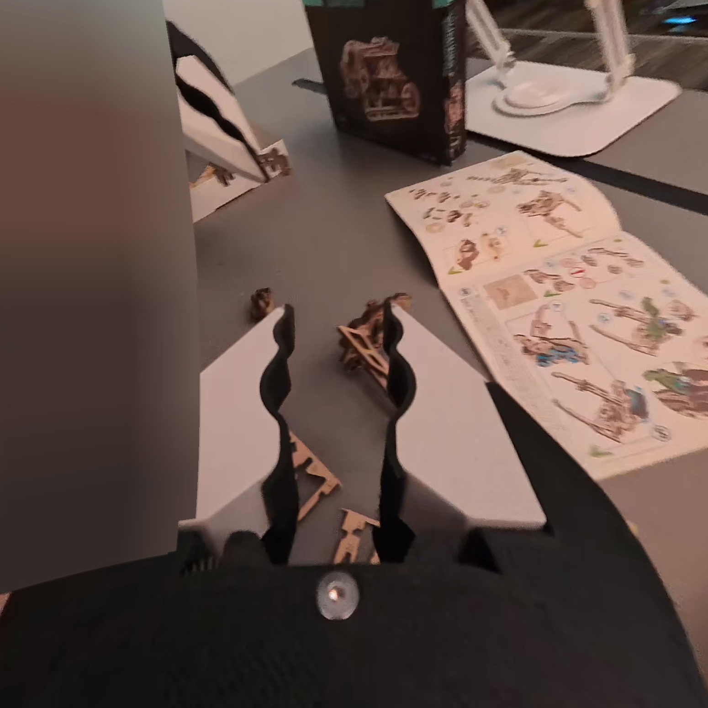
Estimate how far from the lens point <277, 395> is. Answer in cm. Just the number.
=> 10.6
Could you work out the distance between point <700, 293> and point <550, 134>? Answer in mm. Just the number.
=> 227
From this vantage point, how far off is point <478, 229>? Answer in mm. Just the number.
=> 289
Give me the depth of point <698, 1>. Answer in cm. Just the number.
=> 195.1
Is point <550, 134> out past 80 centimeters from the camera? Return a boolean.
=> false
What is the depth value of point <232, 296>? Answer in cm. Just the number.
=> 32.7
